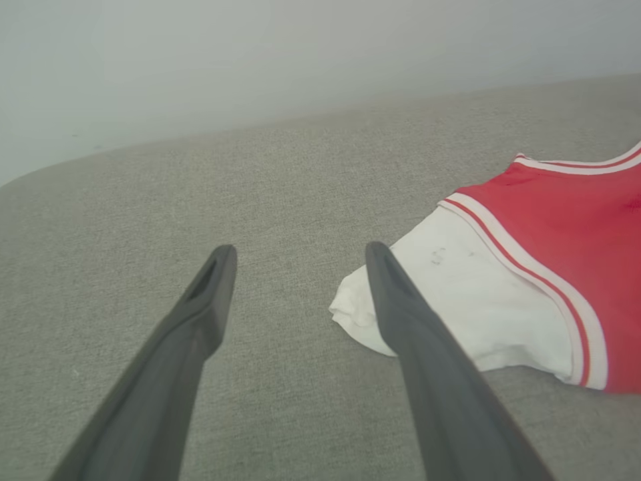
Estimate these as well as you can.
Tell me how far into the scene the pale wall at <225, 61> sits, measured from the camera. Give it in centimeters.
46.8cm
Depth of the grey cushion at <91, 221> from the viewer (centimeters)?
28.1cm
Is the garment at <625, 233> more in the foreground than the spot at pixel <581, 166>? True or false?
true
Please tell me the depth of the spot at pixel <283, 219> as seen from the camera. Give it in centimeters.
26.1cm
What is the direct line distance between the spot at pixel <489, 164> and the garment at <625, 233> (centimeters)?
11.2cm
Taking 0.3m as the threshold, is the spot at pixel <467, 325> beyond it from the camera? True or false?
false
